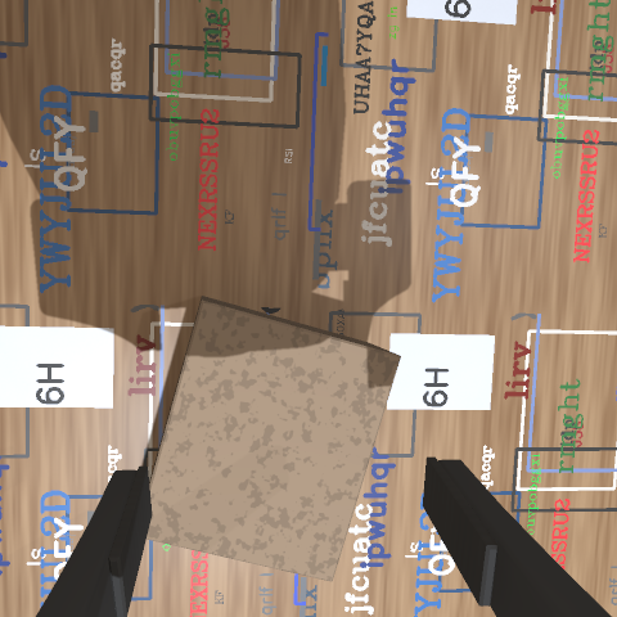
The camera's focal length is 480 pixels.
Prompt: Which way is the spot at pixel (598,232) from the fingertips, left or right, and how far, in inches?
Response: right: 5.6 inches

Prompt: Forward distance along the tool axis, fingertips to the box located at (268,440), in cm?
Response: around 4.4 centimetres

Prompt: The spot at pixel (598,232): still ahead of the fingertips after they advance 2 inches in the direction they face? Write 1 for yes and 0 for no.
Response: 1

